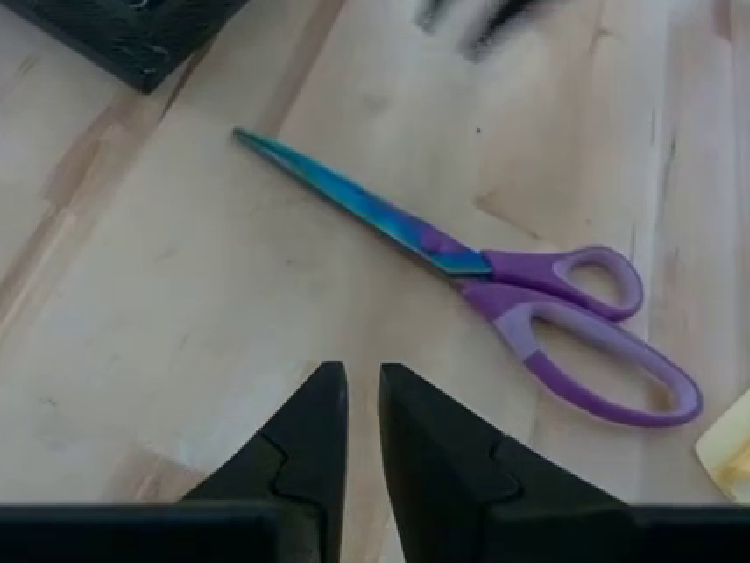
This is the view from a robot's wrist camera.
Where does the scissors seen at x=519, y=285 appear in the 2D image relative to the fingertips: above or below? Above
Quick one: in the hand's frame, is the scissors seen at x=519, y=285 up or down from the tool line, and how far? Down: 22 mm
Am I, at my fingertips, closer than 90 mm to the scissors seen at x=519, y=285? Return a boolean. False
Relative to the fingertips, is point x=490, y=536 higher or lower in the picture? Lower
